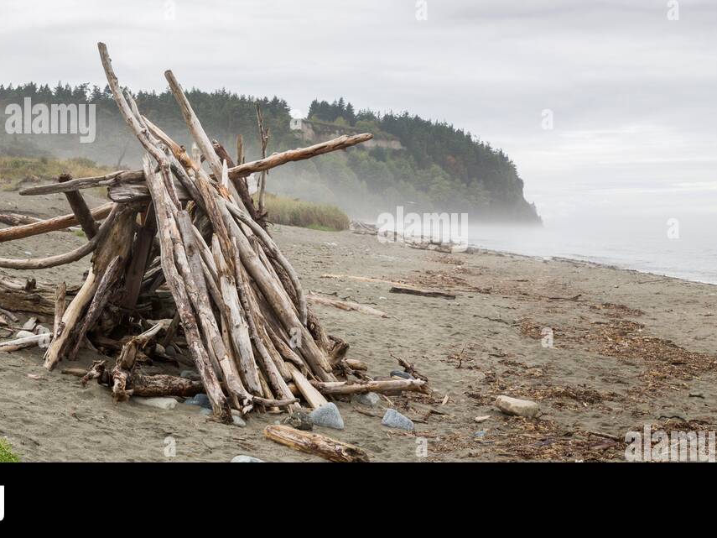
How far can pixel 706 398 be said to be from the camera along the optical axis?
912 centimetres

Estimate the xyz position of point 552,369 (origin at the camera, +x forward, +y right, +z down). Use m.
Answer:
(10.49, 2.77, 1.44)

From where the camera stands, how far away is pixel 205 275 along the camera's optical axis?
7.66 m

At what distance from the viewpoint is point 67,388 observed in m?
6.77

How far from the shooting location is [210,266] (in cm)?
771

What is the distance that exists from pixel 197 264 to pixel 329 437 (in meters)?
2.38

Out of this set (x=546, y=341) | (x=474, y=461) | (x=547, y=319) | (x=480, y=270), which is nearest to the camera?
(x=474, y=461)

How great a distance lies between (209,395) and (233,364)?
45cm

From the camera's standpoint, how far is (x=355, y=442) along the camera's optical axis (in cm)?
675

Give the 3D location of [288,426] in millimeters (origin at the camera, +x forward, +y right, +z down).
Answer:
(6565, -605, 1369)

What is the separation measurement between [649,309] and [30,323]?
45.1 feet

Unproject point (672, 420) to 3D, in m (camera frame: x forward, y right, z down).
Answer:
(8.00, 3.46, 1.67)

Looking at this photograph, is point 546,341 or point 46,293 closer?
point 46,293

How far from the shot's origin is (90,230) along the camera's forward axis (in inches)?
346

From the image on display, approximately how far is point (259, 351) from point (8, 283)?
3.56 m

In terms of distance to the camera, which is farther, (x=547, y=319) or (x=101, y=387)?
(x=547, y=319)

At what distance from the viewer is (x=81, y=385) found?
6.90 metres

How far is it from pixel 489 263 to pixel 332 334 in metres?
17.5

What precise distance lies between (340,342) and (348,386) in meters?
0.84

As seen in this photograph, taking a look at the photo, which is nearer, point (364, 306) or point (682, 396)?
point (682, 396)

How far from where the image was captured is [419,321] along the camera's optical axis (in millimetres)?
13182

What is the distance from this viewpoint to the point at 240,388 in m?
6.98

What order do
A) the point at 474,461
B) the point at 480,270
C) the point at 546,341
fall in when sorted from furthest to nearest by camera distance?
1. the point at 480,270
2. the point at 546,341
3. the point at 474,461
